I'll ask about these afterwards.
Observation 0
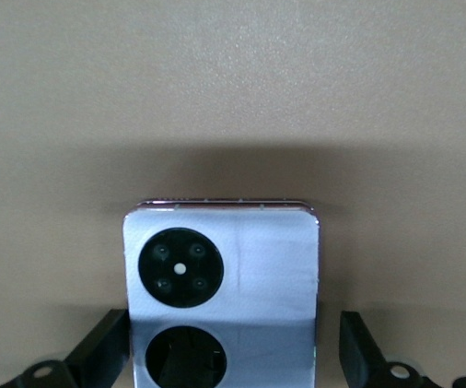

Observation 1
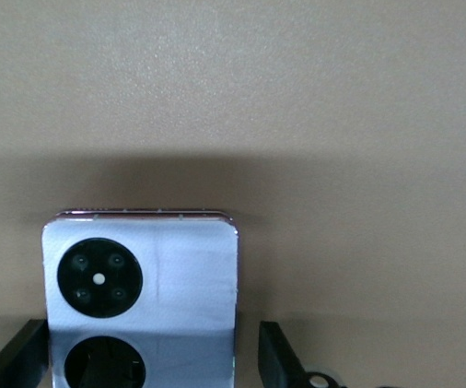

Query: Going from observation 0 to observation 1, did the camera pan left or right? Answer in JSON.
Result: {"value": "right"}
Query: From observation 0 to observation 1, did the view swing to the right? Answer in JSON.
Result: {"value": "yes"}
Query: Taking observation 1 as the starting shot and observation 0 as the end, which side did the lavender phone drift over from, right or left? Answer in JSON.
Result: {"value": "left"}
